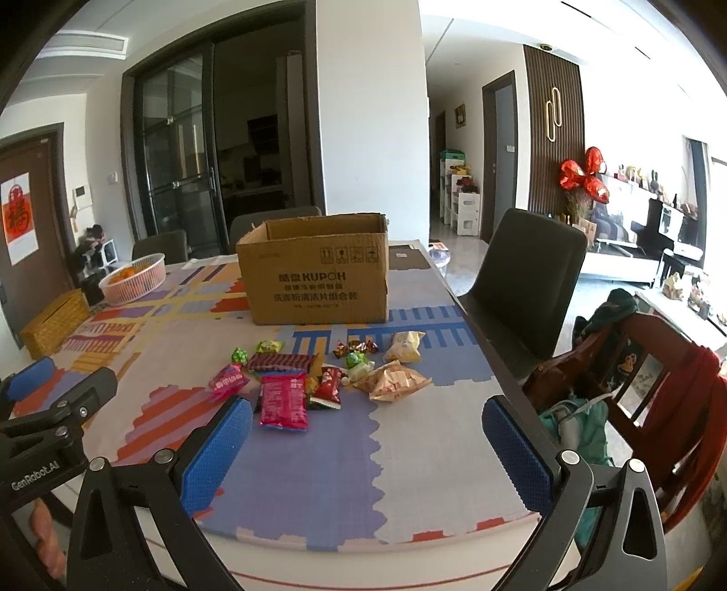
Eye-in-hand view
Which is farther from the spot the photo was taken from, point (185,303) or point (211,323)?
point (185,303)

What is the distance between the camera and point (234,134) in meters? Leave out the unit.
2.84

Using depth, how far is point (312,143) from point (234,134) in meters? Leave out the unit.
2.54

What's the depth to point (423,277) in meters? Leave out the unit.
0.60

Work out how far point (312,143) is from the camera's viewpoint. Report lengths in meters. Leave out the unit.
1.31

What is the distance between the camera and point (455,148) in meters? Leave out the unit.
3.78

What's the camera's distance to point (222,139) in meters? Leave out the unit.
2.85

